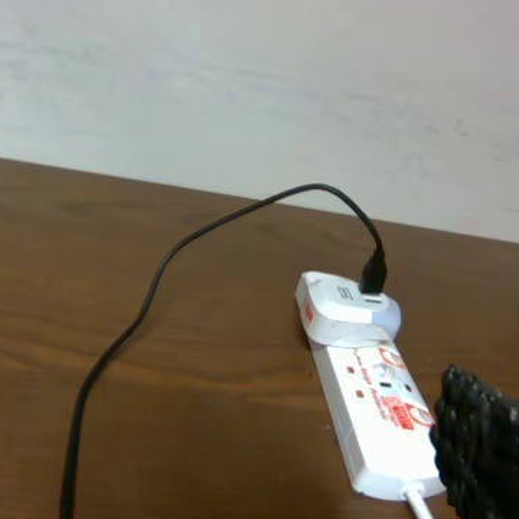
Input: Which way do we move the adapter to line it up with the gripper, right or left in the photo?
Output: left
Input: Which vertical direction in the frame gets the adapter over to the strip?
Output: down
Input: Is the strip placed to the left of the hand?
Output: nope
